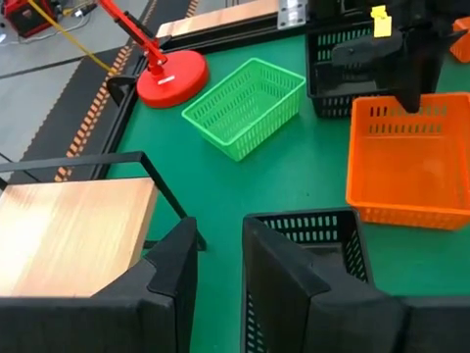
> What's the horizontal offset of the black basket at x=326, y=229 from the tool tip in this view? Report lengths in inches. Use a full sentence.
Seen from the wrist camera, the black basket at x=326, y=229 is offset from the fingertips by 5.3 inches right.
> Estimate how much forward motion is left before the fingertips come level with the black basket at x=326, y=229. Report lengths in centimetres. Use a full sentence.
The remaining forward travel before the fingers are even with the black basket at x=326, y=229 is 20.5 centimetres.
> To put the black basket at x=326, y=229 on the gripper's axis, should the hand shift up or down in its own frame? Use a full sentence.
To aim directly at the black basket at x=326, y=229, the end effector must shift, in its own frame, down.
